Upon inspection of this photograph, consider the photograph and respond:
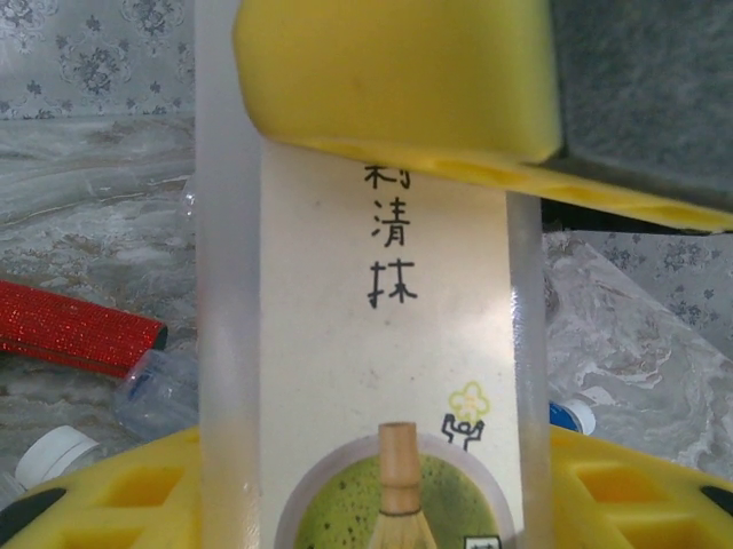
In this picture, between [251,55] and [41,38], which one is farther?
[41,38]

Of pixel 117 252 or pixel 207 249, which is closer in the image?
pixel 207 249

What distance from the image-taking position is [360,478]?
0.056 metres

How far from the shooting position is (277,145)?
6.0cm

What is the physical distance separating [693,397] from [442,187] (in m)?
0.523

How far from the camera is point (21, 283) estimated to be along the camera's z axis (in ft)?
1.013

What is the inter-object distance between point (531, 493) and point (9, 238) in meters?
0.402

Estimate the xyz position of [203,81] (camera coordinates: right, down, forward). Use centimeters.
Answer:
(-2.4, -2.8, 6.4)

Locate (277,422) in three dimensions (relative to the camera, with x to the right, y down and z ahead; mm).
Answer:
(-12, 19, 56)

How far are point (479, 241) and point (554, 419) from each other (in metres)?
0.277

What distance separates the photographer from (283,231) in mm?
59

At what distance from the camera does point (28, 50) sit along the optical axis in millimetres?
417

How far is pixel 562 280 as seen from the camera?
52.7 cm

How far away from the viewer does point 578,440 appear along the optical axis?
0.249ft

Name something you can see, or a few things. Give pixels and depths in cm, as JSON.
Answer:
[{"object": "cream matcha label", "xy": [378, 343], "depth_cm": 5.8}]

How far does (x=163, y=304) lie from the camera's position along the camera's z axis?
1.093 ft

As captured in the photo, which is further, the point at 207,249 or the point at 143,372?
the point at 143,372

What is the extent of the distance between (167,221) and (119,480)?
36.5 centimetres
